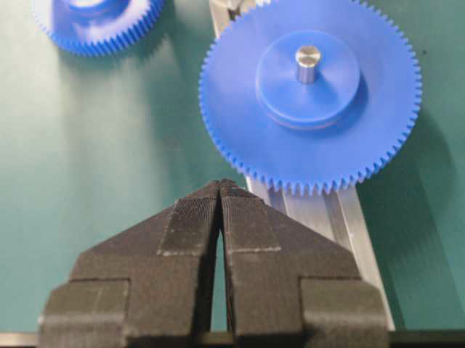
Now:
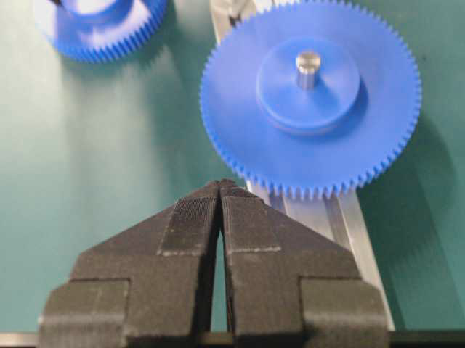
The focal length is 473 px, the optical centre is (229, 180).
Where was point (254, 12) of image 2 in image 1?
[254, 6]
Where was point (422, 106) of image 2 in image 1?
[422, 101]
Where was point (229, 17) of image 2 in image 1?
[229, 10]
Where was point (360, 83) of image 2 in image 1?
[360, 77]
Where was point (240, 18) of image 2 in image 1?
[239, 11]
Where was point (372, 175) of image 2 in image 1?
[372, 170]
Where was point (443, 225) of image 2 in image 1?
[442, 220]
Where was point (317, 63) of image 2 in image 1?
[316, 57]
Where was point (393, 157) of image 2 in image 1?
[393, 153]
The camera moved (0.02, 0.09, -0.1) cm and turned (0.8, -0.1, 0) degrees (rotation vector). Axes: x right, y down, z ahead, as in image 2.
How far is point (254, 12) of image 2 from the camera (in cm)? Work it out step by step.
In image 1: (254, 6)
Lens distortion: small
Corrected for the turn = (254, 6) rotated by (-0.8, 0.1, 0) degrees = (255, 13)
Shift in x = 255 - 254 = 1 px, too small to triangulate
Estimated depth: about 30.9 cm
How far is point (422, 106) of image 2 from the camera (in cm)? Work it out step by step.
In image 1: (422, 101)
Lens distortion: small
Corrected for the turn = (422, 101) rotated by (-0.8, 0.1, 0) degrees = (423, 108)
Shift in y = 108 - 106 = 2 px, too small to triangulate
Estimated depth: about 29.9 cm
